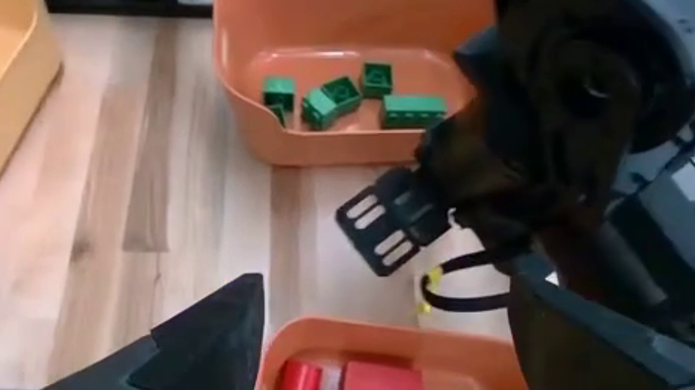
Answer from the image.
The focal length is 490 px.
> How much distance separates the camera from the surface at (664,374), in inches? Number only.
2.5
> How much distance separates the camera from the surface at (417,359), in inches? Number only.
15.6
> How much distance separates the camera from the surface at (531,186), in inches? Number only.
8.6
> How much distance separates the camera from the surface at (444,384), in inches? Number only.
15.8
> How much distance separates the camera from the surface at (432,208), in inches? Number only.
12.6
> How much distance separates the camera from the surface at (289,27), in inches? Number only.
20.7
